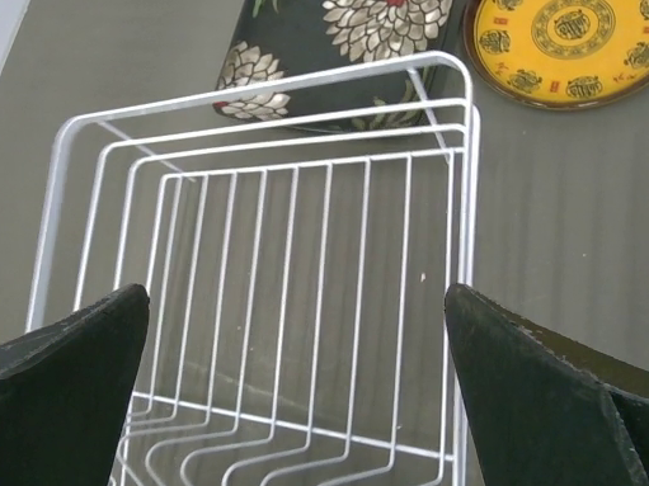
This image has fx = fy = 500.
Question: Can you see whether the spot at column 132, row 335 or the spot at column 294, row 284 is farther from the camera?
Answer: the spot at column 294, row 284

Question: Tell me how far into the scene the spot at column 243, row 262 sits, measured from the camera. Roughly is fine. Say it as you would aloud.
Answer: seventeen inches

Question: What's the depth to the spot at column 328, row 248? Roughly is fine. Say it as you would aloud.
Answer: sixteen inches

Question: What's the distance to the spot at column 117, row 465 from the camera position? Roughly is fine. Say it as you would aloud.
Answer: sixteen inches

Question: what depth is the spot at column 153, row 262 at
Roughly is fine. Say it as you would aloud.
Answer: eighteen inches

